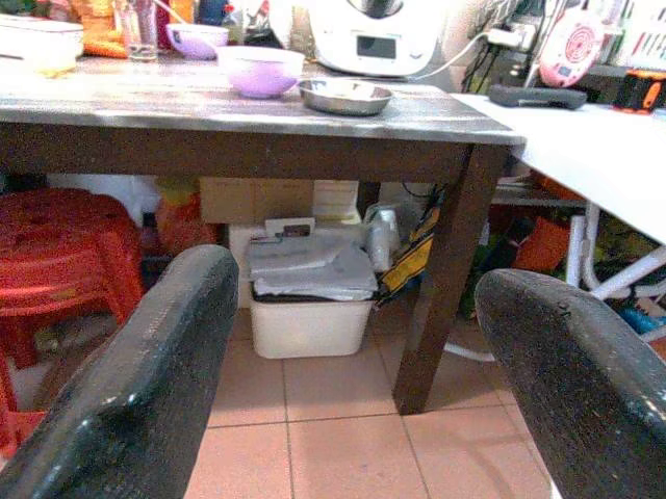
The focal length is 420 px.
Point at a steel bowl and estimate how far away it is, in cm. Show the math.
Location: (336, 101)
Endpoints: (301, 93), (388, 101)
Apparent size = √((388 − 301)² + (101 − 93)²) = 87 px
Actual size ≈ 13.1 cm
Depth = focal length × actual size / apparent size = 420 × 13.1 / 87 = 63.2 cm
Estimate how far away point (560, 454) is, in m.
0.074
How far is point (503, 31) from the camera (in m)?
0.998
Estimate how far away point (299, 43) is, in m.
1.099
